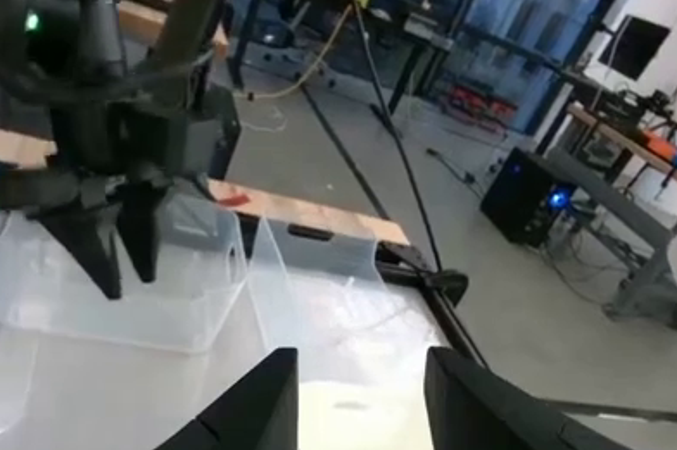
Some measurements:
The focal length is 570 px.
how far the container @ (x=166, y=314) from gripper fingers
44.0 centimeters.
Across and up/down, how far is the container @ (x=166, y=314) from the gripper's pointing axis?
15.6 centimeters to the left; 15.5 centimeters down.
